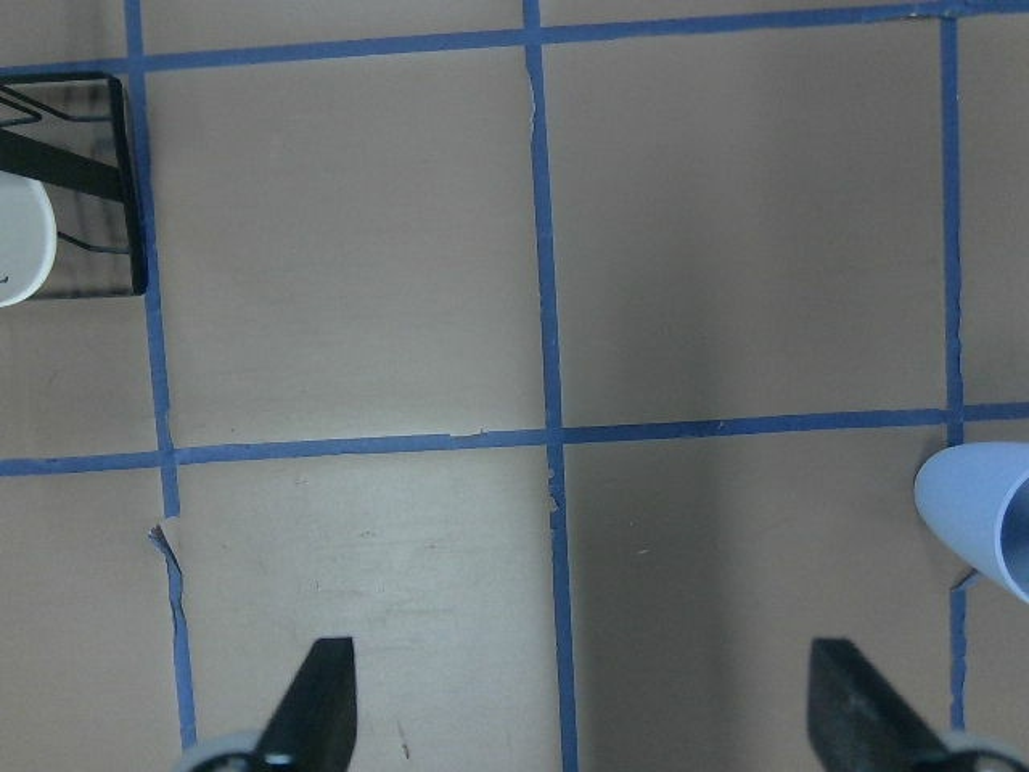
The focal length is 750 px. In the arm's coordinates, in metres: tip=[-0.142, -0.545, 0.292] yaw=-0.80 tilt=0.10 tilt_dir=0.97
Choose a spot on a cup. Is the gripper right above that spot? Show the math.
Cup: pixel (973, 486)
Spot straight below the gripper: (553, 475)
Error right in the picture ≈ 0.212 m
Error up in the picture ≈ -0.001 m
Picture right, in the arm's axes = (cos(yaw), sin(yaw)) = (cos(-0.80), sin(-0.80)) = (0.697, -0.717)
Picture up, in the arm's axes = (-sin(yaw), cos(yaw)) = (0.717, 0.697)
Move = error right × picture right + error up × picture up = 0.212 × (0.697, -0.717) + (-0.001) × (0.717, 0.697) = (0.147, -0.153) m
Target = tip + move = (-0.142, -0.545) + (0.147, -0.153) = (0.005, -0.698) m
Distance to move = √(0.147² + (-0.153)²) = 0.212 m
Lined up (within 0.02 m)? 0.212 ≥ 0.02, so no
